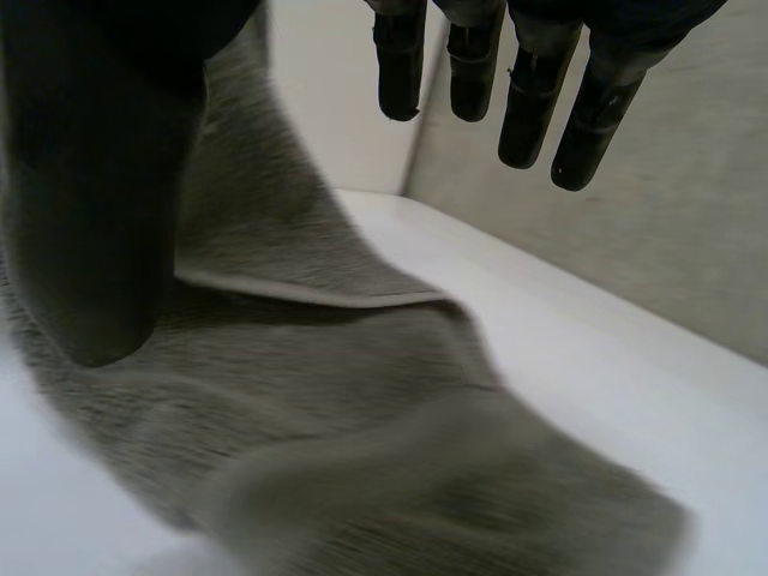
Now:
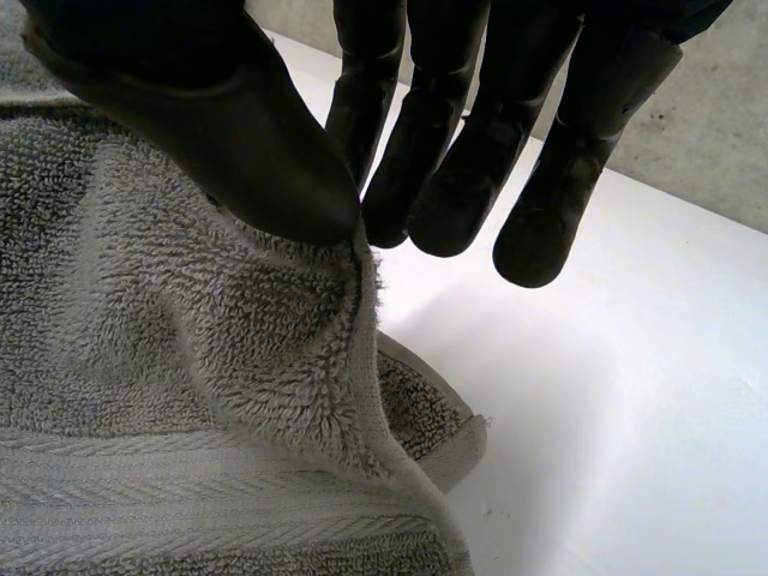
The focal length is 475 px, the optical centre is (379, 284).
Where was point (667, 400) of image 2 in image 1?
out of view
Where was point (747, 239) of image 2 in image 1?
out of view
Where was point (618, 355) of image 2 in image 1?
out of view
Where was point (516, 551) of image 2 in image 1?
out of view
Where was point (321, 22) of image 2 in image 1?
[491, 204]
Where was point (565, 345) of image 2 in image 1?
out of view
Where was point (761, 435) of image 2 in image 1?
out of view
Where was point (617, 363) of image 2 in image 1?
out of view
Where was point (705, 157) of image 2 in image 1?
out of view
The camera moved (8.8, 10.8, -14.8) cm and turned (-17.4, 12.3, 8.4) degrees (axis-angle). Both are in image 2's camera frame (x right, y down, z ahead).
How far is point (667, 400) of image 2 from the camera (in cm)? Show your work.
Same point in image 1: out of view, so can't triangulate
Depth ≈ 23.8 cm
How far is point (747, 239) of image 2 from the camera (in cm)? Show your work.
Same point in image 1: out of view, so can't triangulate
Depth ≈ 50.3 cm
